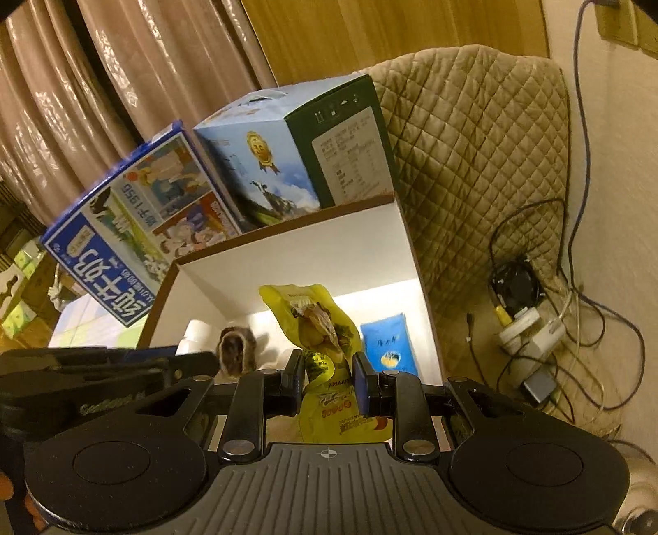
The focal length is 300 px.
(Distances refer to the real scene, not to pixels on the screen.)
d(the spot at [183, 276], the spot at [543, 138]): 60.3cm
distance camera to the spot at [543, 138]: 40.1cm
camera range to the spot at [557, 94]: 34.9cm
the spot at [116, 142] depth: 107.2cm
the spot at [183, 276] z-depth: 32.3cm
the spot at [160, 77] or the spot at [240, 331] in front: the spot at [240, 331]
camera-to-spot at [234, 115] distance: 34.1cm
